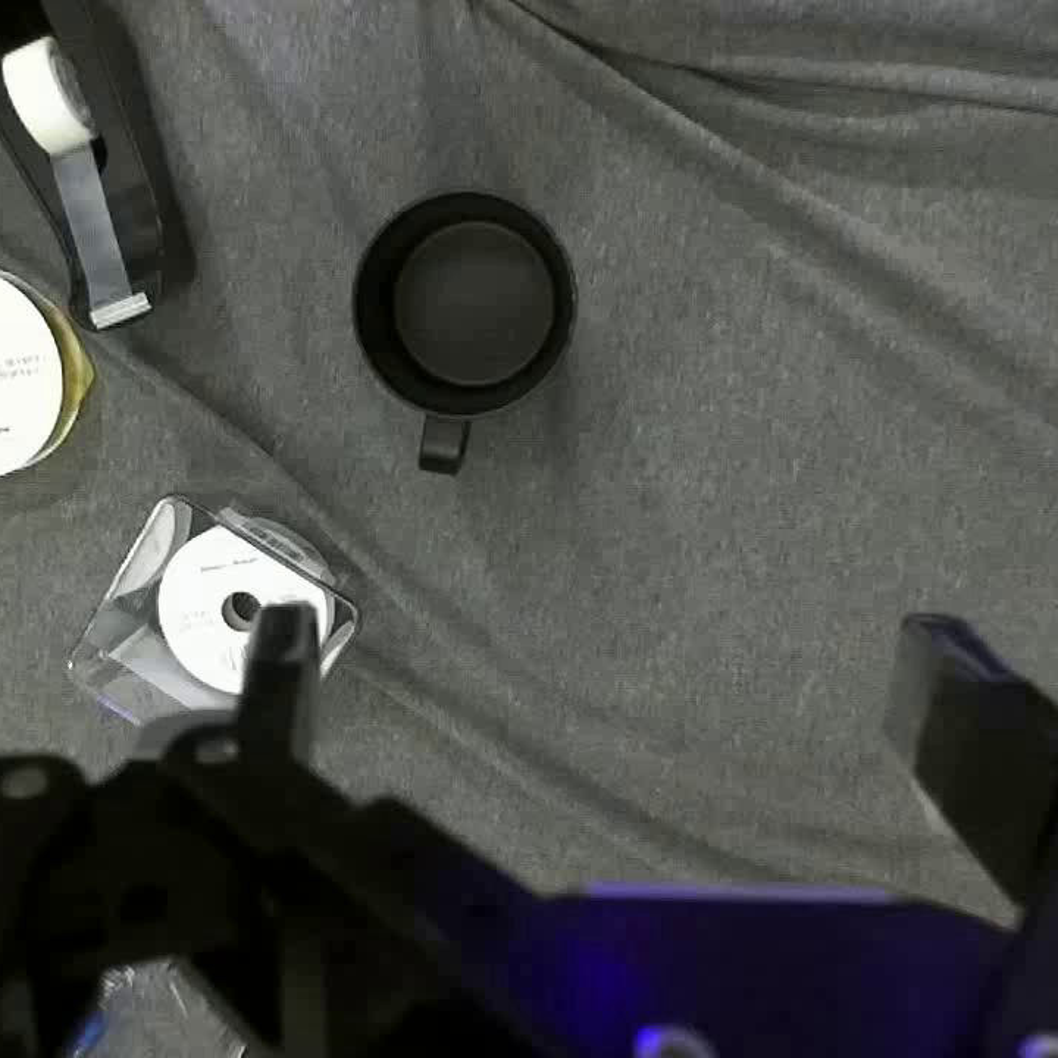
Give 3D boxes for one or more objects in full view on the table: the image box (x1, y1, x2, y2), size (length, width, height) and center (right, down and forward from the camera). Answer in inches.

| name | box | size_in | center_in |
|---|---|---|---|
| black mug | [353, 192, 576, 473] | [3.7, 3.7, 1.8] | [-1.2, -3.7, 18.2] |

